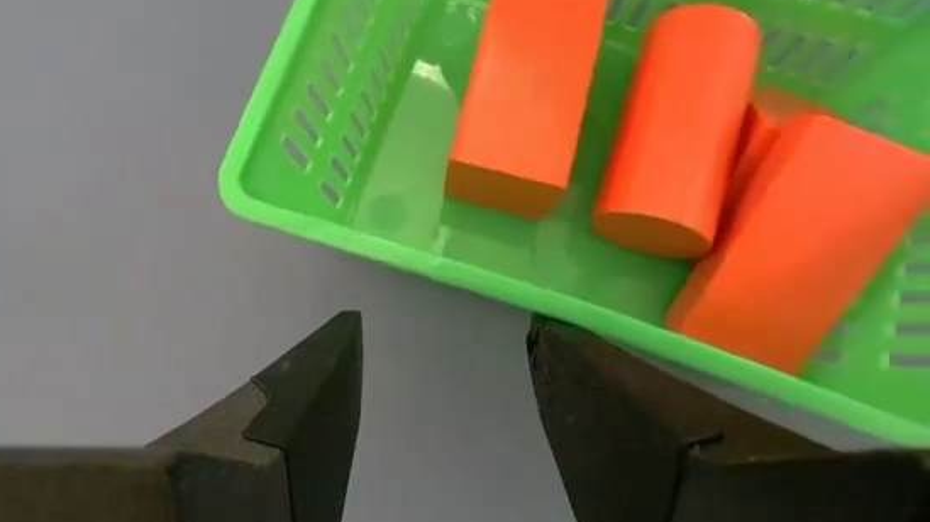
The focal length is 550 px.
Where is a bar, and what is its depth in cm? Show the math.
Pixel: (534, 82)
Endpoints: (472, 73), (586, 100)
Span in pixels = √((586 − 472)² + (100 − 73)²) = 117 px
Actual span ≈ 2.9 cm
Depth = focal length × actual span / span in pixels = 550 × 2.9 / 117 = 13.6 cm
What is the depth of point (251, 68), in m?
0.194
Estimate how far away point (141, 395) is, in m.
0.169
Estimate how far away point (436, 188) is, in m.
0.165
